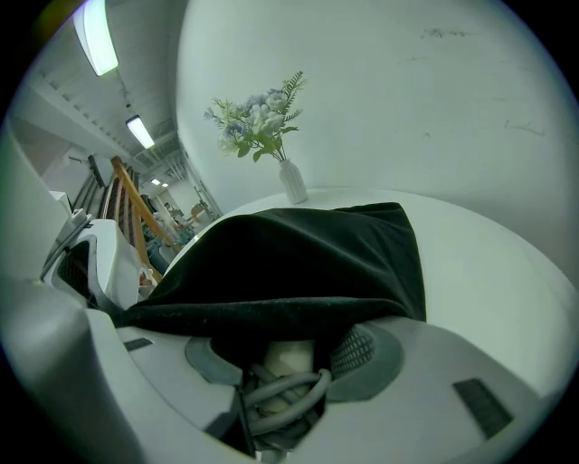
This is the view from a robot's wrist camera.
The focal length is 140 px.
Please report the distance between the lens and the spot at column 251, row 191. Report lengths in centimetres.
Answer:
Approximately 90.3cm.
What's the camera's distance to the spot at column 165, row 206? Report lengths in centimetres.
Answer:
The camera is 318.2cm from the spot at column 165, row 206.
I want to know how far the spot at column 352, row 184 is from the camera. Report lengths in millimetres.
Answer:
Roughly 360mm from the viewpoint.
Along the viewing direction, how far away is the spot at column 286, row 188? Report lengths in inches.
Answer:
15.6in or so.
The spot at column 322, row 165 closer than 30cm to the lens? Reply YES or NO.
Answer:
NO
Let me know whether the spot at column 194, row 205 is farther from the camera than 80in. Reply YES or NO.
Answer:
YES
